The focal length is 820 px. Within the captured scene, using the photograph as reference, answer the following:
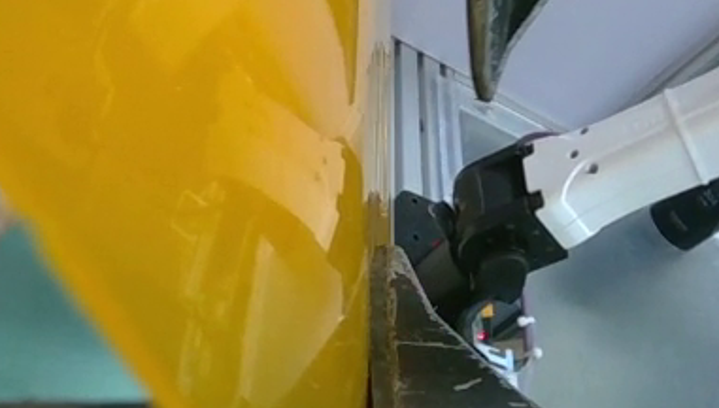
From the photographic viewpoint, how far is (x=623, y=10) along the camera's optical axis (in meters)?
0.829

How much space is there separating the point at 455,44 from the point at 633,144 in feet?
1.266

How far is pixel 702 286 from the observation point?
0.935m

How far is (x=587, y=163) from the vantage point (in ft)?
1.765

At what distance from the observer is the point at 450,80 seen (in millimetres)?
887

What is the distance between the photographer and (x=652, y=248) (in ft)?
3.011

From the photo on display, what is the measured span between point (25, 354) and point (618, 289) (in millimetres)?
584

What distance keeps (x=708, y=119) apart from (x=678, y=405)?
1.255 ft

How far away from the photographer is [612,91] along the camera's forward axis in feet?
2.983

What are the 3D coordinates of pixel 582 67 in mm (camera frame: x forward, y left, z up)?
(887, -244, 150)

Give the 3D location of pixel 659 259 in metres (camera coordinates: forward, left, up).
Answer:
(0.914, -0.335, -0.062)

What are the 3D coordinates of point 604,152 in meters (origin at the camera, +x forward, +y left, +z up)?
(0.533, -0.161, 0.034)

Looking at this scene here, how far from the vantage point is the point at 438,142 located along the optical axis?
0.809 meters

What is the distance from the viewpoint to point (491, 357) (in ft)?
2.196

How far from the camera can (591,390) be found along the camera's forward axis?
2.377 feet
